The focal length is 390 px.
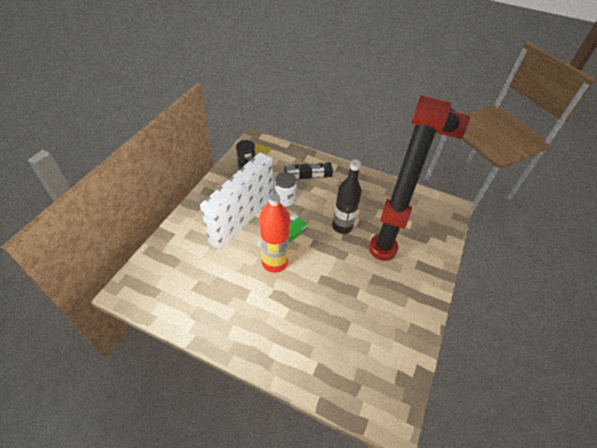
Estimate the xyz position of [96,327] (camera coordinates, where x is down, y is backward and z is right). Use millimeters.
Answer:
(432, -1626, -846)

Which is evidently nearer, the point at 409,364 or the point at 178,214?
the point at 409,364

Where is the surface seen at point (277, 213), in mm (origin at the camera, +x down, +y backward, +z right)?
(-29, -1067, -58)

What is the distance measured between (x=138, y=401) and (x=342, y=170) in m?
1.31

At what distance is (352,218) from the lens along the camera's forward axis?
51.98 inches

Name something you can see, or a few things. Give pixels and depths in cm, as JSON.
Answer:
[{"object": "bottle", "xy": [347, 201], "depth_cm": 124.5}, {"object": "can", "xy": [244, 152], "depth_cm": 147.0}, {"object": "jar", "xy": [285, 188], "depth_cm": 137.2}]

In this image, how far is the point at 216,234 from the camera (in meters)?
1.25

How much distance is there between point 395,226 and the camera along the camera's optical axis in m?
1.20

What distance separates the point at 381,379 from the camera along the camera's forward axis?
41.85 inches

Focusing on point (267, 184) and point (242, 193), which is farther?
point (267, 184)

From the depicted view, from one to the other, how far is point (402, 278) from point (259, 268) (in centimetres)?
46.8

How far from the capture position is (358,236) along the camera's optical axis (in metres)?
1.37

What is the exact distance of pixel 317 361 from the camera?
1.09 metres

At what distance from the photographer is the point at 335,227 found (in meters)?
1.37

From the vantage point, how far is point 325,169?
1528 millimetres

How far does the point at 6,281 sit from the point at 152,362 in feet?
3.04

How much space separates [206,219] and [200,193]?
28.4 cm

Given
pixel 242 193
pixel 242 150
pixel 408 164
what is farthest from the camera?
pixel 242 150
